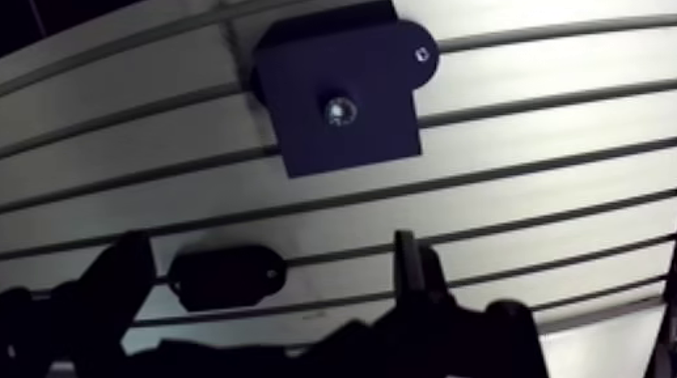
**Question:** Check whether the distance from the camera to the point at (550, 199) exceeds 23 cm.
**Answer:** Yes

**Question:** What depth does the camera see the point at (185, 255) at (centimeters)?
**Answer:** Its depth is about 39.8 cm.

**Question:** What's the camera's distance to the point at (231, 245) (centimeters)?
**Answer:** Maybe 39.2 cm.

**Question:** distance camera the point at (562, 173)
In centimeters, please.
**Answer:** The camera is 34.8 cm from the point at (562, 173).

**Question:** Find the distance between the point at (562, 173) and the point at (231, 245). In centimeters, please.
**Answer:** Somewhere around 26.2 cm.

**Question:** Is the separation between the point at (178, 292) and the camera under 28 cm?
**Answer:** No

